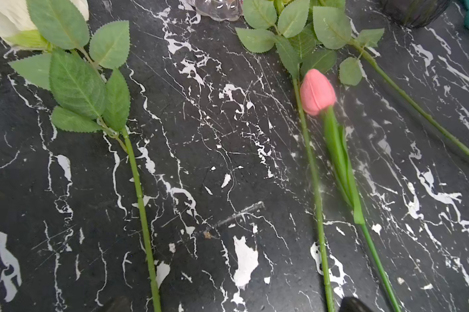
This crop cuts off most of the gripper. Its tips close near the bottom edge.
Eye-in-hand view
**Question:** L/R offset to the pink tulip located at 317,92 from the tips?
A) 8.8 cm to the left
B) 8.8 cm to the right
**Answer:** B

**Question:** What's the camera's distance to the pink tulip located at 317,92?
A) 39.4 cm
B) 24.1 cm
**Answer:** B

**Question:** Vertically, in the gripper's view, how far is the pink tulip located at 317,92 from the jaws' center line?
A) 6.1 cm up
B) 6.1 cm down
**Answer:** A

